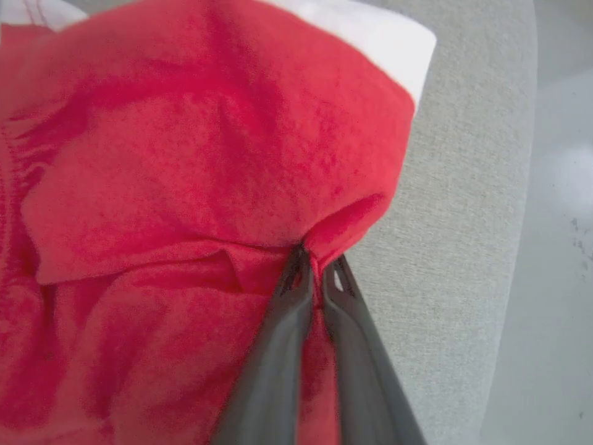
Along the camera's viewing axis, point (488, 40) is 8.1 in out.
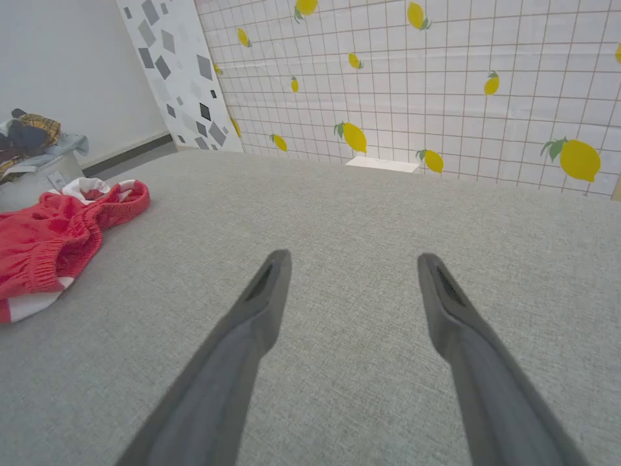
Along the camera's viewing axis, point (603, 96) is 19.7 in out.
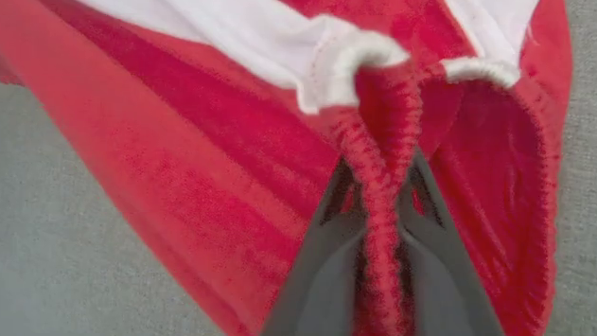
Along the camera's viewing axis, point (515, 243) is 5.3 in out.
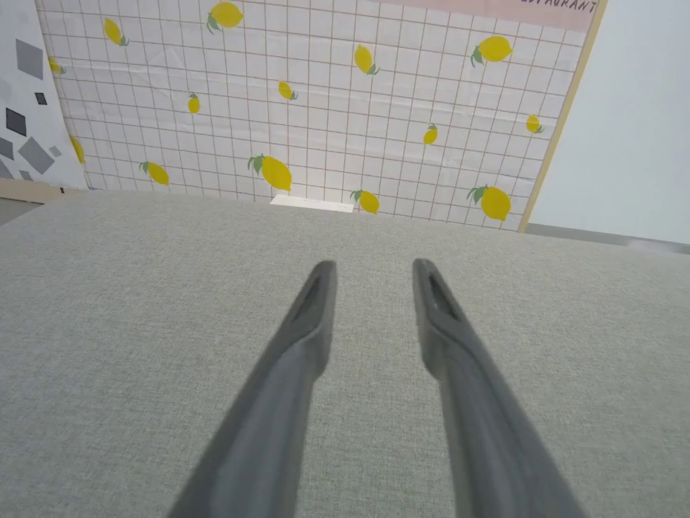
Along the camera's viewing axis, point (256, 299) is 11.0 in out.
